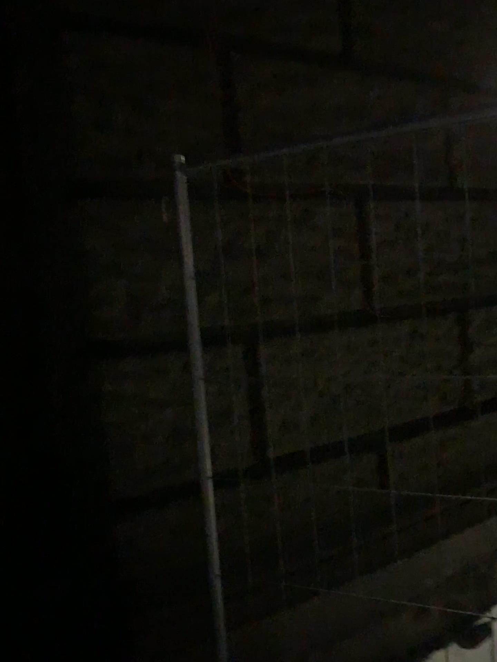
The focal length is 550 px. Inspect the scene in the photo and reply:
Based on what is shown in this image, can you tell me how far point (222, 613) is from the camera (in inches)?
76.3

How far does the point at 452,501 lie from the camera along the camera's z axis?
2.56 meters

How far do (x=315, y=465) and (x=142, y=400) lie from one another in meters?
0.77

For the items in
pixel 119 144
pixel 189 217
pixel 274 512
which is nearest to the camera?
pixel 119 144

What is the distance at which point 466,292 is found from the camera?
8.66 feet

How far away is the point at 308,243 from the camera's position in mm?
2107

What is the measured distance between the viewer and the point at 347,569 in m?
2.20

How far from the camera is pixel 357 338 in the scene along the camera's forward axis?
7.38 ft

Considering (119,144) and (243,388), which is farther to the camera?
(243,388)

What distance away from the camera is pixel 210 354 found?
75.9 inches

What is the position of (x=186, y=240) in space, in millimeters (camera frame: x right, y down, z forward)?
(-173, -236, 1562)

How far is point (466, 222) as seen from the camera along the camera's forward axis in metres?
2.61

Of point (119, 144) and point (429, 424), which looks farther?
point (429, 424)

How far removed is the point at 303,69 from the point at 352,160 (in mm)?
395

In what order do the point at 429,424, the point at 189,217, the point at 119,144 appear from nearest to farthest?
the point at 119,144 < the point at 189,217 < the point at 429,424

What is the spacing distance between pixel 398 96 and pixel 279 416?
4.82 ft

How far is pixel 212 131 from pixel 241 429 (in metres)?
1.06

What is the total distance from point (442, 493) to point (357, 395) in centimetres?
73

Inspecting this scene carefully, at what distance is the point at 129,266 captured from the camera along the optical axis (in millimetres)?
1768

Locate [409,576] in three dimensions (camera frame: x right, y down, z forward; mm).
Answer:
(685, 1074, 2342)

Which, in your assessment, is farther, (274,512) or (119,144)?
(274,512)

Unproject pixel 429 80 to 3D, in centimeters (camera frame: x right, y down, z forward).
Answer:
(82, -110, 250)

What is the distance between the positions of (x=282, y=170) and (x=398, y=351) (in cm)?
92
